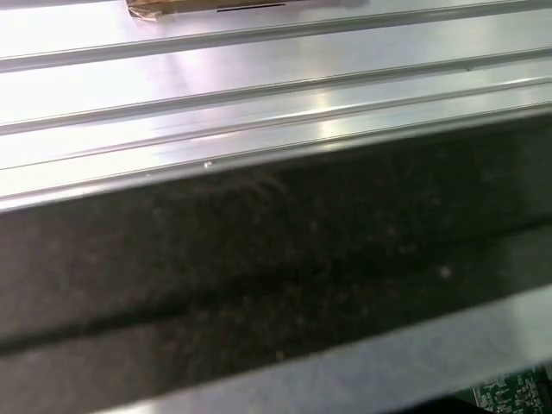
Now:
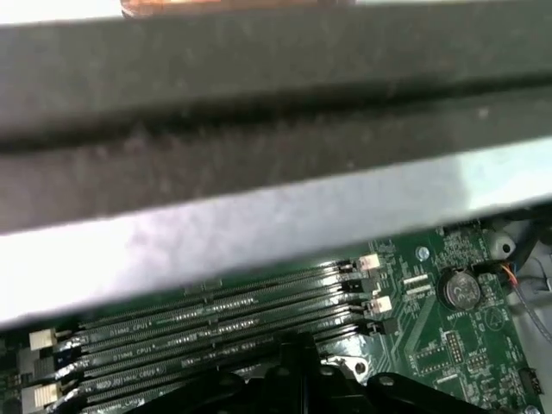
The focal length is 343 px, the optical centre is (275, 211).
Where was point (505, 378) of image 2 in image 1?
[522, 389]
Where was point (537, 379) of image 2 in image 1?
out of view
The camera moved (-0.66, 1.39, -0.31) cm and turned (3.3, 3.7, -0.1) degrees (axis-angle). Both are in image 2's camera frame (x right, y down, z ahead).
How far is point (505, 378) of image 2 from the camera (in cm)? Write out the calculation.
Same point in image 1: (522, 389)
Lens distortion: small
Corrected for the turn = (522, 389) rotated by (-3.3, -3.7, 0.1) degrees = (497, 407)
Shift in y = 407 - 378 = 29 px
Pixels from centre = 407 - 211 = 196 px
Depth = (focal length · move down - pixels from centre · move ahead) / shift = (343 · 1.39 - 196 · (-0.31)) / 29 = (476.77 - (-60.76)) / 29 = 537.53 / 29 = 18.5 cm
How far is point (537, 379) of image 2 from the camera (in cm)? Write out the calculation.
Same point in image 1: out of view, so can't triangulate
Estimated depth ≈ 18.1 cm
